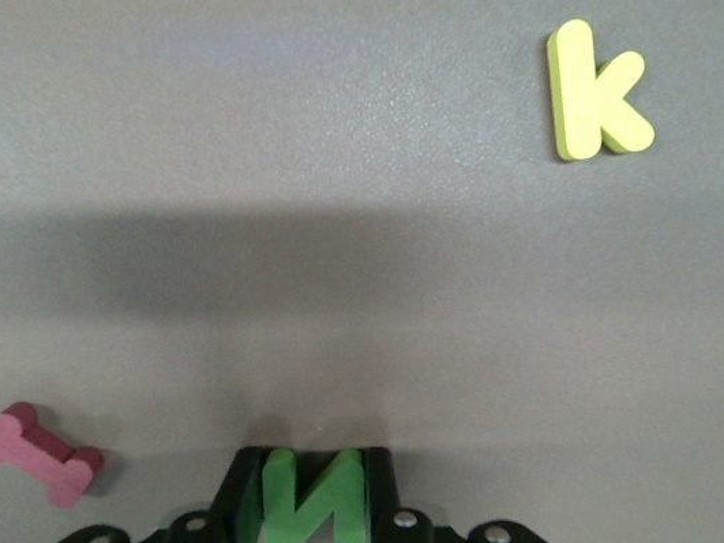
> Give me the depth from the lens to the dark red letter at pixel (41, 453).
Roughly 5.7 in.
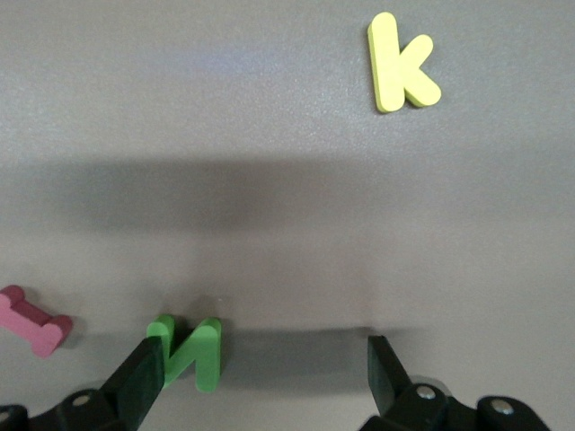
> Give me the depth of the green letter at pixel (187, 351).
Roughly 5.6 in.
